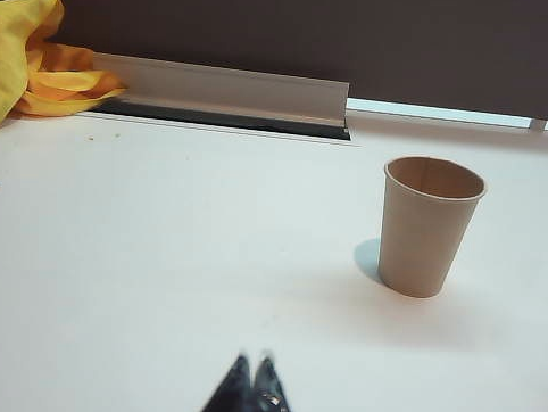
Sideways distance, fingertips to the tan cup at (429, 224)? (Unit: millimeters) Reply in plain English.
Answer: The left-right offset of the tan cup at (429, 224) with respect to the end effector is 96 millimetres right.
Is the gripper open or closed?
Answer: The gripper looks closed or nearly closed, with its tips close together.
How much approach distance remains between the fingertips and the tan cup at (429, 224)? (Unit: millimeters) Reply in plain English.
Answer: The approach depth from the fingertips to the tan cup at (429, 224) is about 235 millimetres.
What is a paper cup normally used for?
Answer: It is normally used for holding a drink.
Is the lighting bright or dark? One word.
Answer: Bright
